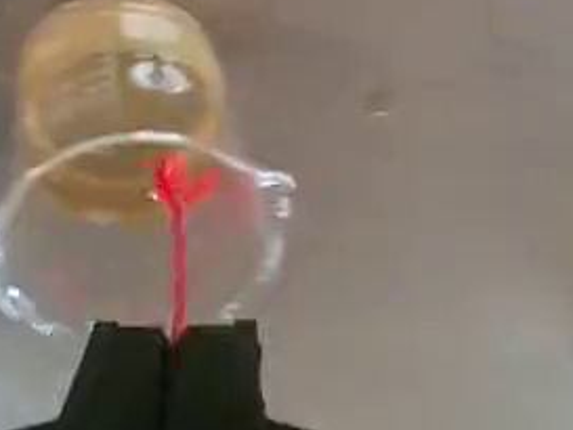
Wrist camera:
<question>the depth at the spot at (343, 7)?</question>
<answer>286 mm</answer>
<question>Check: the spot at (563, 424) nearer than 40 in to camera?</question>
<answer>Yep</answer>
